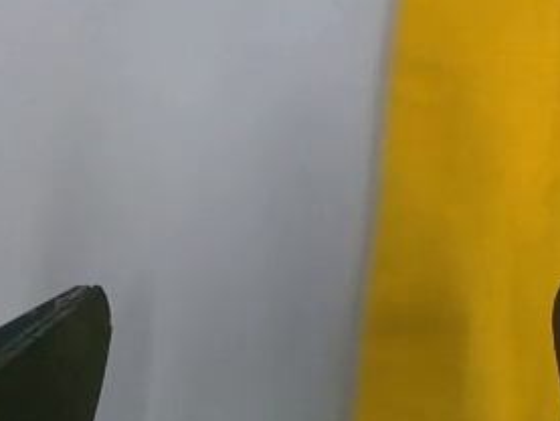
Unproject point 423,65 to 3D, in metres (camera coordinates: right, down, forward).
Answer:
(0.038, -0.038, 0.208)

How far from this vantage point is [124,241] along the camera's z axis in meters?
0.202

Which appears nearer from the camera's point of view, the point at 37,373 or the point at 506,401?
the point at 37,373

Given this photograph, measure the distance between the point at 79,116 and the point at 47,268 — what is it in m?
0.042

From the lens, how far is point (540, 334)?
185 mm

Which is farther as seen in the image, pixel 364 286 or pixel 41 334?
pixel 364 286

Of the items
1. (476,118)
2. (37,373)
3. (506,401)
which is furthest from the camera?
(476,118)

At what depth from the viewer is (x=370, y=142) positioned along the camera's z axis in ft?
0.671

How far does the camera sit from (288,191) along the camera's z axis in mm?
203

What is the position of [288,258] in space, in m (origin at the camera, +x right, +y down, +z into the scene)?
(0.002, 0.012, 0.197)

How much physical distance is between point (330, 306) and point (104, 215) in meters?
0.063

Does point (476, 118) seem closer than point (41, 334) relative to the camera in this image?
No

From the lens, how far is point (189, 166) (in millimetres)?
207

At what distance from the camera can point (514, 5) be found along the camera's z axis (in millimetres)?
211

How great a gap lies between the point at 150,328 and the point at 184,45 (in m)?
0.078

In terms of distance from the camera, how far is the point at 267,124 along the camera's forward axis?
0.209m

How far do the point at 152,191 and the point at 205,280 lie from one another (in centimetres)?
2.8

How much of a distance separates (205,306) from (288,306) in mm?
20

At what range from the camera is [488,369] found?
0.184 meters

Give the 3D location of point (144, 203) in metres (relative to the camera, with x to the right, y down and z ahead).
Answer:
(-0.035, -0.002, 0.205)

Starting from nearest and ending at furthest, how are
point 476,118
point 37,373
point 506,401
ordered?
point 37,373 < point 506,401 < point 476,118

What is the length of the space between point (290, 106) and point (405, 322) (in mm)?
64

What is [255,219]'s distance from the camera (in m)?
0.201
